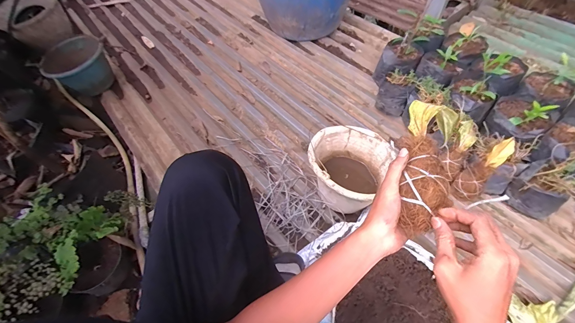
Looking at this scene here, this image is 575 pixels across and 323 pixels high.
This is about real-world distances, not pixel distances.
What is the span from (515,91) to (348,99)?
53.1cm

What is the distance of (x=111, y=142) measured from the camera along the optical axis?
3.733ft

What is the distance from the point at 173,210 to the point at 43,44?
1414mm

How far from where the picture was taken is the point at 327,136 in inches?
32.48

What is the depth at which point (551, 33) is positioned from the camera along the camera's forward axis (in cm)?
126.3

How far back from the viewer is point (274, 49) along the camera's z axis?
1.324 metres

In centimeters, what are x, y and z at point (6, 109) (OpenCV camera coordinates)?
(-106.5, -19.9, 106.1)

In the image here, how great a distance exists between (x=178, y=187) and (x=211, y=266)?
12.6 centimetres

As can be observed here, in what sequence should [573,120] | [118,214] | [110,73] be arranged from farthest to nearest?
[110,73] → [573,120] → [118,214]

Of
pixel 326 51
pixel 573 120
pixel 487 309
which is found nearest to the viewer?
pixel 487 309

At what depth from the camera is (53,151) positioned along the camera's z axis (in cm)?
83.7

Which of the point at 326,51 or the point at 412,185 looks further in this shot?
the point at 326,51

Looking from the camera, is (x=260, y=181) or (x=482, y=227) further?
(x=260, y=181)

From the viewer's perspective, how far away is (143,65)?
1.268 metres

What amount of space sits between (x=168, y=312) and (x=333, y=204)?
499 mm

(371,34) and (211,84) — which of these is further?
(371,34)

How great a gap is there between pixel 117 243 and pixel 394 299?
0.686 meters

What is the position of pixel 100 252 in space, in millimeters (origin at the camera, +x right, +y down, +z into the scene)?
(-457, 223, 687)

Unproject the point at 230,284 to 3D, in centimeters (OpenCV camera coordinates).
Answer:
(-8.4, 18.2, 41.4)

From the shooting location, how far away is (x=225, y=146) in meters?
0.995

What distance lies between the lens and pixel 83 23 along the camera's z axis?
1478 millimetres

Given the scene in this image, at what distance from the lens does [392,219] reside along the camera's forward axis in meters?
0.372

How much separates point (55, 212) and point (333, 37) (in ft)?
4.175
